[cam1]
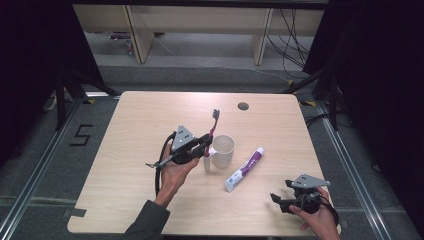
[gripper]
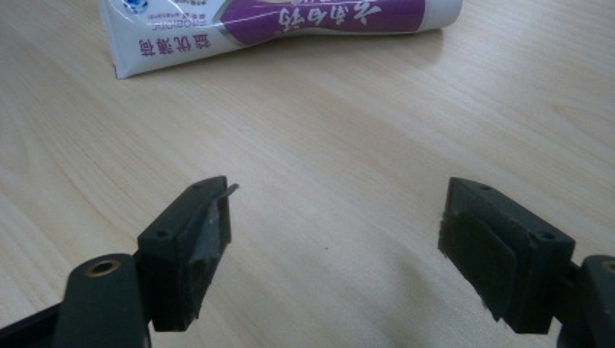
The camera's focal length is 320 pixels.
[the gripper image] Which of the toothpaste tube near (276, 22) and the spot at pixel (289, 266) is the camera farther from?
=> toothpaste tube near (276, 22)
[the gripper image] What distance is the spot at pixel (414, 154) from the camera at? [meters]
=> 0.150
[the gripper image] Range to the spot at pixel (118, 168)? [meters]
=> 0.150
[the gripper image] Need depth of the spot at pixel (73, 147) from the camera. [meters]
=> 0.158
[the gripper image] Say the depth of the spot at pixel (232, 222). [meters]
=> 0.135
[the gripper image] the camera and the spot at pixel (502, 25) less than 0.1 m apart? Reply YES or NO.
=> NO
